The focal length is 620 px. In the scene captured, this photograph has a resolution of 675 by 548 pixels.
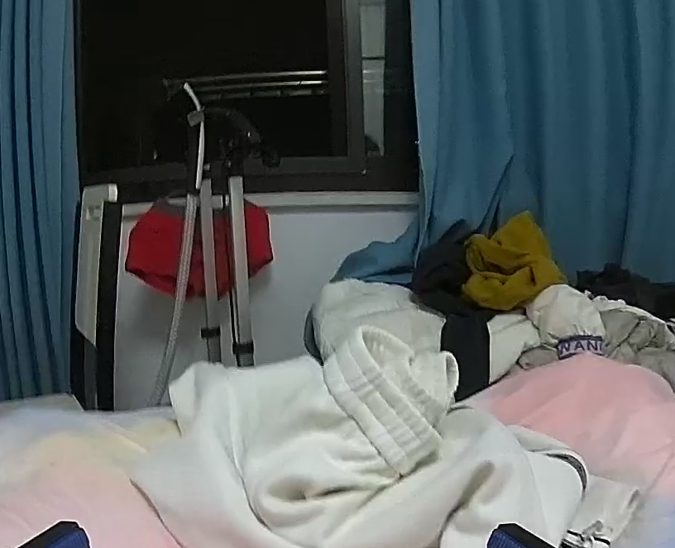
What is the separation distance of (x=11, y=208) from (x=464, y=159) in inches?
54.51

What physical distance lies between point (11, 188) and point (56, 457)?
1.426 metres

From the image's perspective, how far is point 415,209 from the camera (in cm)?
188.9

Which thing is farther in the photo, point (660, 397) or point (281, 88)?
point (281, 88)

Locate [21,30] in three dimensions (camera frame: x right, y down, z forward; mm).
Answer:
(-995, -838, 1719)

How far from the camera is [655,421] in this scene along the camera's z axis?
65.5 centimetres

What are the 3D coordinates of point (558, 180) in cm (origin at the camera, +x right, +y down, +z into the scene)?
(67.2, -30.1, 179.5)

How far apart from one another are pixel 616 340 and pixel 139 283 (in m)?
1.382

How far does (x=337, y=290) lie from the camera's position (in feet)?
5.289

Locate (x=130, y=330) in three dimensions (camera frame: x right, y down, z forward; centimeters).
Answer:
(-66.0, 16.9, 189.6)

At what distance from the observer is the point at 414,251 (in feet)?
5.586

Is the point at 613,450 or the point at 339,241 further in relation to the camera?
the point at 339,241

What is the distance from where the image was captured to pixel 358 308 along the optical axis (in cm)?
150.3

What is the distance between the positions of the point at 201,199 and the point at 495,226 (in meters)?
0.854

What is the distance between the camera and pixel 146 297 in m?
1.874

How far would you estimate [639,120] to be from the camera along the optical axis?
5.677 ft

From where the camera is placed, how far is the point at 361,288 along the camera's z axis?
5.260 feet

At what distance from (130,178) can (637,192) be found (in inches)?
64.28

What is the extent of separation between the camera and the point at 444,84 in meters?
1.704

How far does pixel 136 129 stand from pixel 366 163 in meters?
0.786

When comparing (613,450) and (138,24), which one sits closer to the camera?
(613,450)
